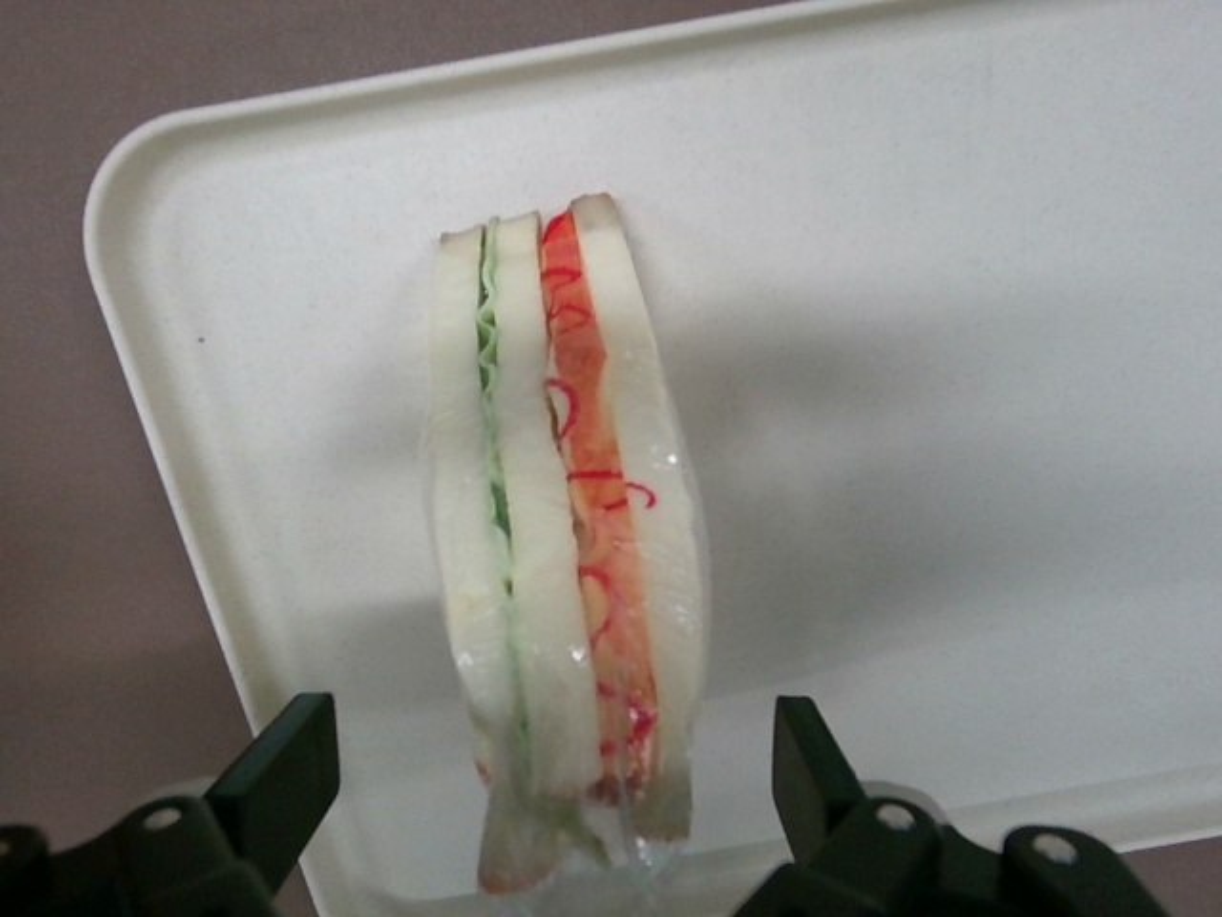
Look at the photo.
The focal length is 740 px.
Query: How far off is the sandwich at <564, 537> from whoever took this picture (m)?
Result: About 0.138m.
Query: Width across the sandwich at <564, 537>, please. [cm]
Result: About 5.0cm.
